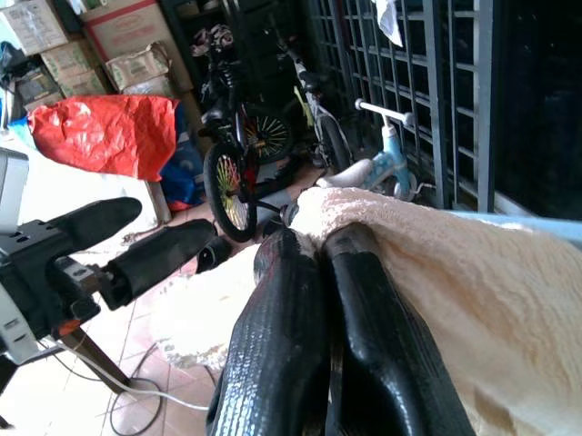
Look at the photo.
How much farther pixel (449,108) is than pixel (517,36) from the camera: 21.2 cm.
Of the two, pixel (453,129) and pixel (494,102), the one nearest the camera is pixel (494,102).
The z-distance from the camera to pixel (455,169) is 117.5 cm.
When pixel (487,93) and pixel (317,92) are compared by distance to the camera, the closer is pixel (487,93).
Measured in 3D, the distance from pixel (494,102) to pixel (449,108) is 18.4 cm.
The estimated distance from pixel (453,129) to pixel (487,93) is 18.6 cm.
